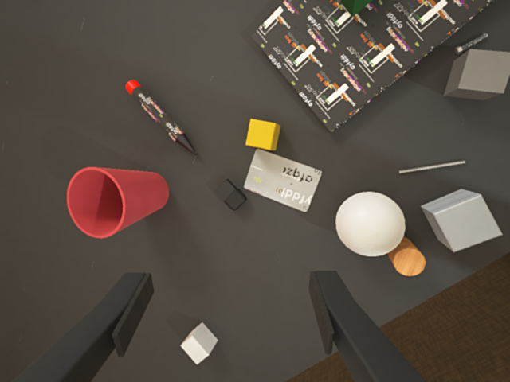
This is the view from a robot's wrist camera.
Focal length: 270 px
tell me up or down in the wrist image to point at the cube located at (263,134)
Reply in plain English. Up from the camera's view.
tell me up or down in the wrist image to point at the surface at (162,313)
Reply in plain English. Down from the camera's view.
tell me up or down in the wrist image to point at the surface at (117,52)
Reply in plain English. Up from the camera's view.
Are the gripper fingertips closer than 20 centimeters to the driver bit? No.
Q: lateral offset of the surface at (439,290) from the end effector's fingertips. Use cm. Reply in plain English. Probably 22 centimeters to the right.
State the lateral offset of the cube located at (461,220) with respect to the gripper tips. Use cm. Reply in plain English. 20 centimeters to the right, more or less.
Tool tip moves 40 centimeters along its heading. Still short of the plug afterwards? No.
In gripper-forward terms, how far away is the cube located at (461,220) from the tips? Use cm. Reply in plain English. The cube located at (461,220) is 13 centimeters ahead.
